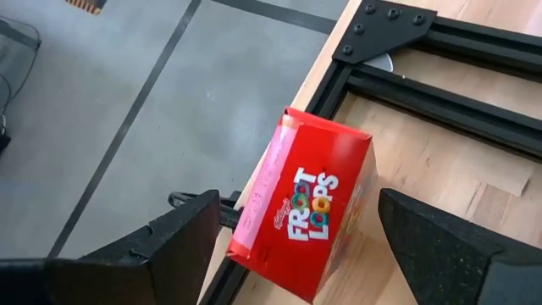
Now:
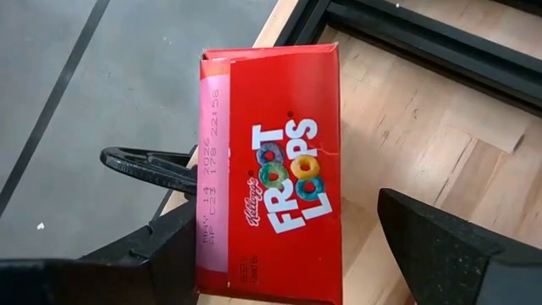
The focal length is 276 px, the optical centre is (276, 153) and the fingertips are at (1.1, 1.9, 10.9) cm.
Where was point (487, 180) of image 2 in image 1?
[500, 220]
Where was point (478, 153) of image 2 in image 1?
[488, 197]
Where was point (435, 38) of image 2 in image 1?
[441, 103]
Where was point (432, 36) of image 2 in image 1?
[436, 100]
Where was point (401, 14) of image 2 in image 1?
[409, 84]
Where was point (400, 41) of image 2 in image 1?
[409, 105]
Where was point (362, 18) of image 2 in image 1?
[376, 87]
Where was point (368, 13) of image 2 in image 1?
[381, 84]
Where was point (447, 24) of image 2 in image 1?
[450, 91]
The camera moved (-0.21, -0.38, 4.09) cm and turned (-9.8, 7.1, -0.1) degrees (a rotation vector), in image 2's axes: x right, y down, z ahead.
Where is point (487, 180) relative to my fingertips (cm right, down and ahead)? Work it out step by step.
Same point in image 1: (500, 220)
Lens distortion: small
Corrected for the turn = (500, 220) rotated by (9.8, -7.1, 0.1) degrees = (444, 168)
Parallax in x = 444 - 487 = -43 px
Pixels from centre = 444 - 276 = 168 px
Depth = (focal length × move right - pixels from centre × move ahead) / parallax = (276 × (-0.21) - 168 × 4.09) / (-43) = (-57.96 - 687.12) / (-43) = -745.08 / (-43) = 17.3 cm
Right of the camera ≈ 13.4 cm
Down from the camera ≈ 1.7 cm
From the fingertips = (right, down, depth) - fingertips = (13.4, 1.7, 17.3) - (1.1, 1.9, 10.9) = (12.3, -0.2, 6.4) cm
Between the fingers? no
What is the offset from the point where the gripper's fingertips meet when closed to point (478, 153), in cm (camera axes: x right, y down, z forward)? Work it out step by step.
Same point in image 1: (488, 197)
Lens distortion: small
Corrected for the turn = (488, 197) rotated by (9.8, -7.1, 0.1) degrees = (436, 148)
Parallax in x = 436 - 478 = -42 px
Pixels from centre = 436 - 276 = 160 px
Depth = (focal length × move right - pixels from centre × move ahead) / parallax = (276 × (-0.21) - 160 × 4.09) / (-42) = (-57.96 - 654.4) / (-42) = -712.36 / (-42) = 17.0 cm
Right of the camera ≈ 12.6 cm
Down from the camera ≈ 0.0 cm
From the fingertips = (right, down, depth) - fingertips = (12.6, 0.0, 17.0) - (1.1, 1.9, 10.9) = (11.5, -1.9, 6.1) cm
Between the fingers? no
